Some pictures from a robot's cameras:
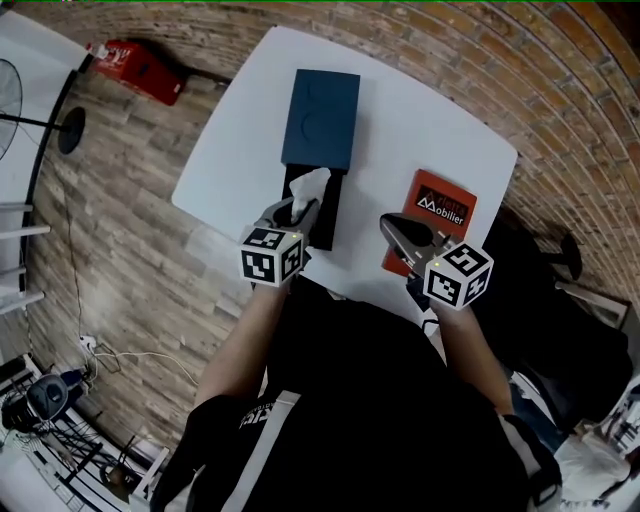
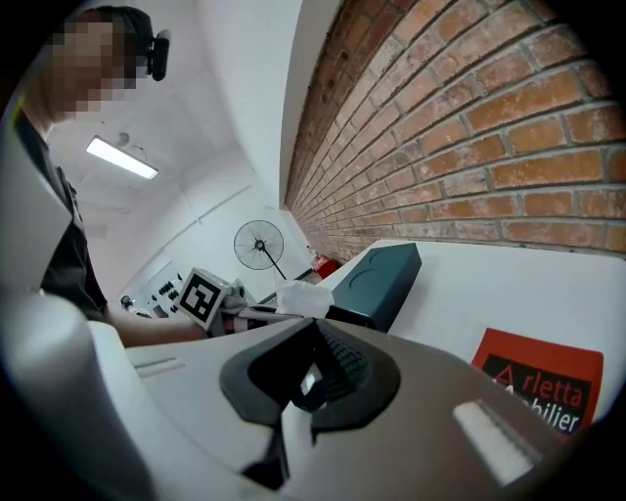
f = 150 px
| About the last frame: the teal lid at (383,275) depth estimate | 30.7 cm |
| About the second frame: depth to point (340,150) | 55.2 cm |
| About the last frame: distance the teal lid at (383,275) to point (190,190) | 352.7 cm |
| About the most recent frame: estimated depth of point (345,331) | 8.7 cm |
